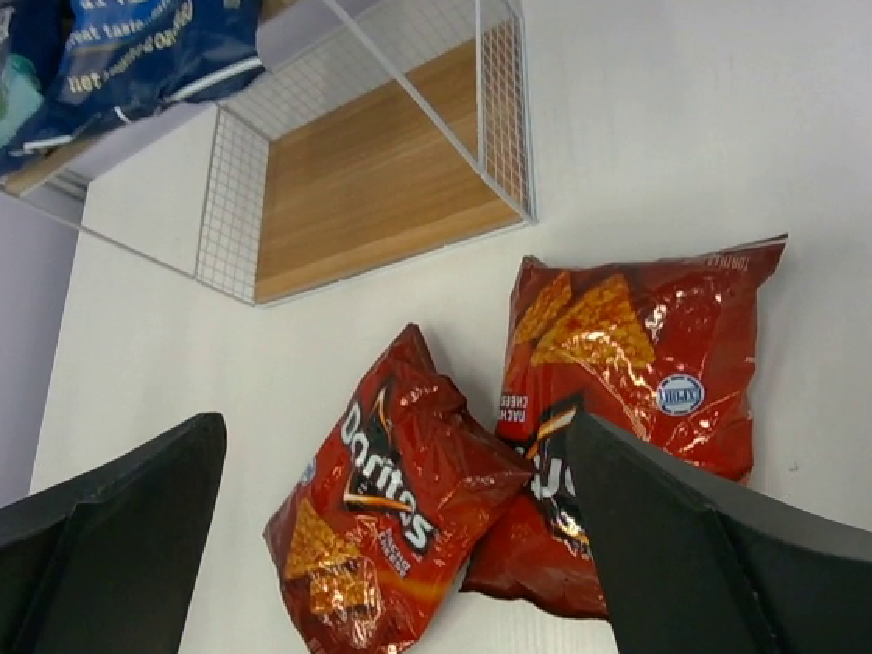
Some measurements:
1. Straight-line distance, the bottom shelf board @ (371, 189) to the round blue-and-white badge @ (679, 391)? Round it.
33 cm
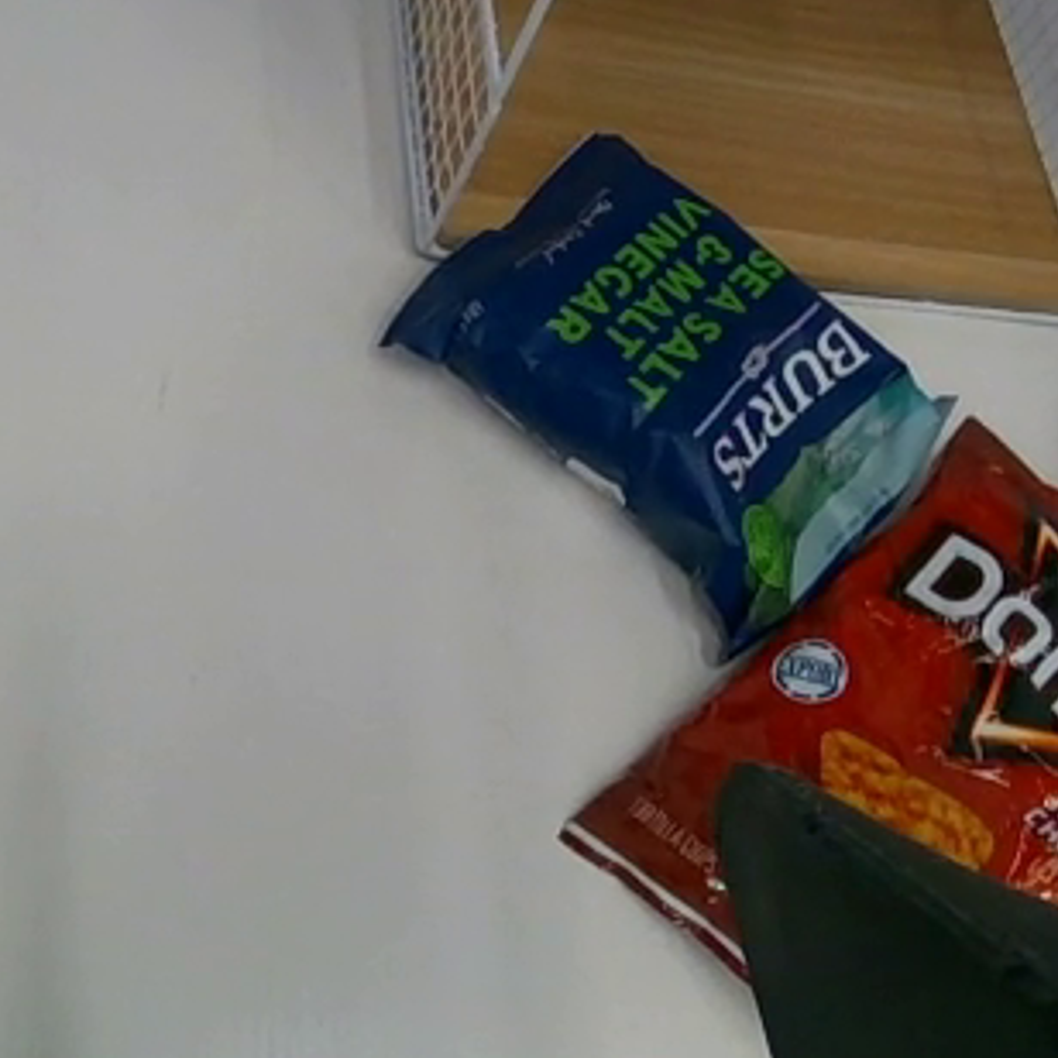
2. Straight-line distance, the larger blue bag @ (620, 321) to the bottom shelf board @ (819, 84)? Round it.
21 cm
